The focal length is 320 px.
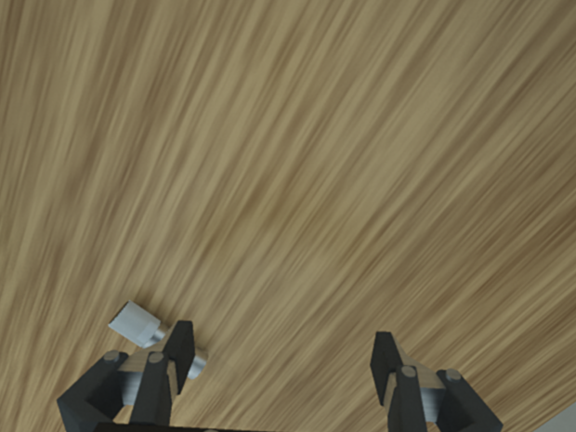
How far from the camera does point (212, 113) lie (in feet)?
0.404

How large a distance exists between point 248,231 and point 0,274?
12.4cm

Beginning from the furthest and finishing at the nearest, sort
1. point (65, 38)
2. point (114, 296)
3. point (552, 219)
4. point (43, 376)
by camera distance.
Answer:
point (43, 376) → point (114, 296) → point (552, 219) → point (65, 38)

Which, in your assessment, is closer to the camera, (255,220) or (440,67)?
(440,67)

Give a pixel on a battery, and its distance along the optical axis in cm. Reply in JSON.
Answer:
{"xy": [149, 332], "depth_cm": 15.2}

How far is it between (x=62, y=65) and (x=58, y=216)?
63 mm

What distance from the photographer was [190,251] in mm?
148

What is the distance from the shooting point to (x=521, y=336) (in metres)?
0.165

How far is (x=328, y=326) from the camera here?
16.5 cm

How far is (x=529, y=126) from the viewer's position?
12.3 cm

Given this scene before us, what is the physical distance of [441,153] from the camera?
128 millimetres

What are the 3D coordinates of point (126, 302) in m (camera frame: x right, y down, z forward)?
(-0.080, 0.043, 0.157)

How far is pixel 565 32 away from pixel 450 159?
0.054 meters

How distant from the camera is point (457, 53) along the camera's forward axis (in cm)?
11.3

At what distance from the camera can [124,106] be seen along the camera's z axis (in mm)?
123

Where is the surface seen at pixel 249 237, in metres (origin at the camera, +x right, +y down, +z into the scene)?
(-0.018, 0.010, 0.144)

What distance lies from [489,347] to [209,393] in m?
0.158

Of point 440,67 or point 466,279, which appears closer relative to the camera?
point 440,67
